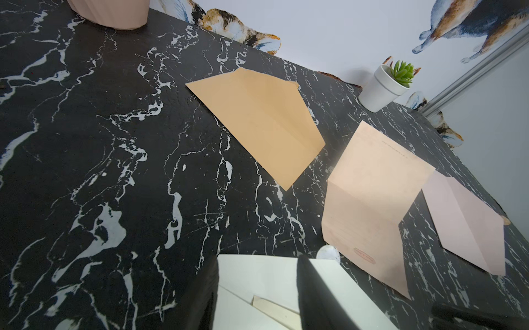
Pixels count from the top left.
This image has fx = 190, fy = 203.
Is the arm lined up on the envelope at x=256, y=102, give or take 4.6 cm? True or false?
True

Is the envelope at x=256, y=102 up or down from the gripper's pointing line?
Up

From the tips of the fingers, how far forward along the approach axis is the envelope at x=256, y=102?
Around 11.0 in

